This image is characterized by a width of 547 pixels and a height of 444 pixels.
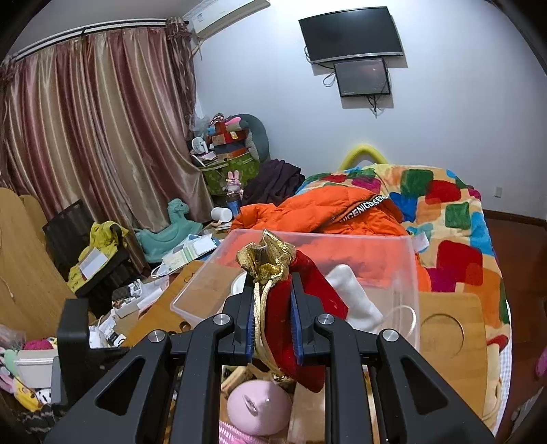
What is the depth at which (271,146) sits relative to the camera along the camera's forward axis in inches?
74.36

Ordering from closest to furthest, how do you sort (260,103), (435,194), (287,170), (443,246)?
(443,246) < (435,194) < (287,170) < (260,103)

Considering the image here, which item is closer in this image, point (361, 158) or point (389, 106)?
point (389, 106)

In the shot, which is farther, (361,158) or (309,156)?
(309,156)

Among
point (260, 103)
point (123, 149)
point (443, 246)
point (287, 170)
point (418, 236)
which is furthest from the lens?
point (260, 103)

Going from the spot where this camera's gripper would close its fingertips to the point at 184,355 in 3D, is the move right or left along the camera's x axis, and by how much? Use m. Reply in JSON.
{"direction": "left", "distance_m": 0.032}

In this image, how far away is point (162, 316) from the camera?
0.983 feet

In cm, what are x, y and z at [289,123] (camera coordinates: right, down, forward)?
(18.3, -90.5, 169.1)

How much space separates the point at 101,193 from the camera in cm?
128.3

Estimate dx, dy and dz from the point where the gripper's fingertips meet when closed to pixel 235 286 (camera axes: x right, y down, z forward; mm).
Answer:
(-47, 44, 152)

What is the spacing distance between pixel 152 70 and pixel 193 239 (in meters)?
1.76

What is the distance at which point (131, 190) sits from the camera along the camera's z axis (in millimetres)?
1528

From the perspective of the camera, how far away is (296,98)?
1.53m

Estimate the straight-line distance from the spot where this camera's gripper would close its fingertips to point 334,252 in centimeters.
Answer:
16.2

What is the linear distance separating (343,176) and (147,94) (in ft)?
6.00

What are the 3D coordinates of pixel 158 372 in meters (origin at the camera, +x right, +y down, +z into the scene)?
(-0.035, 0.046, 0.049)

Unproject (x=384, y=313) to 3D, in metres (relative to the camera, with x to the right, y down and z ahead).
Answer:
(0.142, 0.106, 0.216)

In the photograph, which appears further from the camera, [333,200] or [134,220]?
[134,220]

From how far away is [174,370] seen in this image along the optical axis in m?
0.06

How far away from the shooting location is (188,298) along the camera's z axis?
24.1cm

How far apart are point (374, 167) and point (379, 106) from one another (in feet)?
2.42

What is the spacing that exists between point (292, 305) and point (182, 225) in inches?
75.25

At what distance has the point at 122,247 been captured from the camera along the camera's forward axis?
3.983 feet

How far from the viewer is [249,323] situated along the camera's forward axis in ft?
0.25

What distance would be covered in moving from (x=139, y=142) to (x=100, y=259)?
42.39 inches

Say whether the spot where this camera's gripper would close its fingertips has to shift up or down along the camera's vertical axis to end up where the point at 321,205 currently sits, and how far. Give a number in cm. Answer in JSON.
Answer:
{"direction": "up", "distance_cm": 7.9}

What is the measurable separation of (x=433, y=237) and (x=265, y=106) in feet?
5.68
